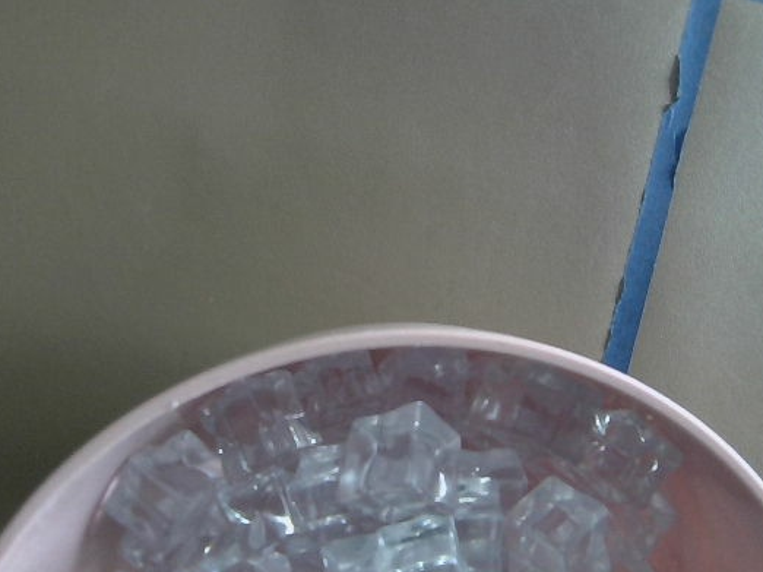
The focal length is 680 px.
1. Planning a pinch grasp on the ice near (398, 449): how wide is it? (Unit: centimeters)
2.6 cm
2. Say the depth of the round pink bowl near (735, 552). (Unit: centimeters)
17.0 cm
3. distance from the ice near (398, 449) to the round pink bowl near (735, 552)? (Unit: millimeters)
89 mm
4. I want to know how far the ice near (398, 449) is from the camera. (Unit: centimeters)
17.1 cm
